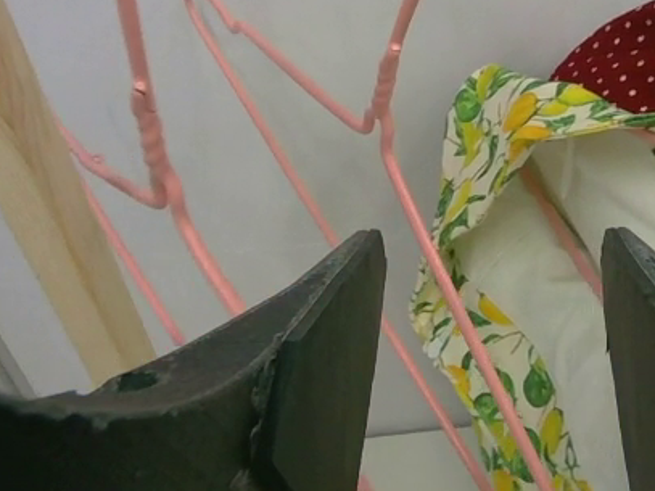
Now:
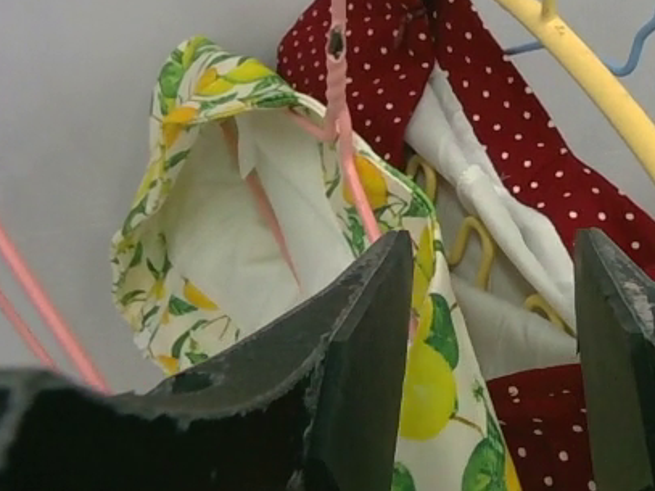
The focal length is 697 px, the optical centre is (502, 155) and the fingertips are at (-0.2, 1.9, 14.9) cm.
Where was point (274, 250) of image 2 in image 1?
[572, 270]
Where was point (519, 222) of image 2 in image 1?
out of view
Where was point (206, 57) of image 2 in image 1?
[517, 83]
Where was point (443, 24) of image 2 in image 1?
out of view
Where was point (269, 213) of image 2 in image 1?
[570, 234]
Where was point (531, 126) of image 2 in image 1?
out of view
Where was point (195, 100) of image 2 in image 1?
[538, 120]
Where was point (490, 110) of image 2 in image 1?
out of view
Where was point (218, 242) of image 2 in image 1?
[515, 259]
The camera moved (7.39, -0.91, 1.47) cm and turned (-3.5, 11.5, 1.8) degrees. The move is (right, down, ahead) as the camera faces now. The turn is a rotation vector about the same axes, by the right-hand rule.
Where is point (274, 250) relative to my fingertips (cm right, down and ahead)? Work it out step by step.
Match in image 1: (572, 270)
Lens distortion: small
Without the rotation = (572, 270) rotated by (3.5, -11.5, -1.8) degrees = (435, 226)
Disparity in x = 435 - 274 = 161 px
Pixels from centre = 435 - 502 = -67 px
Depth = (focal length * move right - pixels from centre * move ahead) / disparity = (697 * 7.39 - (-67) * 1.47) / 161 = (5150.83 - (-98.49)) / 161 = 5249.32 / 161 = 32.6 cm
Right of the camera = (x - centre x) * depth / focal length = (274 - 502) * 32.6 / 697 = -10.7 cm
Down from the camera = (y - centre y) * depth / focal length = (250 - 155) * 32.6 / 697 = 4.4 cm
Offset = (right, down, depth) - fingertips = (-10.7, 4.4, 32.6) - (-0.2, 1.9, 14.9) = (-10.5, 2.5, 17.7) cm
Between the fingers? no
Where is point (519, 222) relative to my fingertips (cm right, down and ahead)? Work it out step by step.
Match in image 1: out of view, so can't triangulate
Depth by eye ~ 27.3 cm
Right of the camera = (x - centre x) * depth / focal length = (519 - 502) * 27.3 / 697 = 0.7 cm
Down from the camera = (y - centre y) * depth / focal length = (222 - 155) * 27.3 / 697 = 2.6 cm
Offset = (right, down, depth) - fingertips = (0.7, 2.6, 27.3) - (-0.2, 1.9, 14.9) = (0.9, 0.7, 12.4) cm
Between the fingers? no
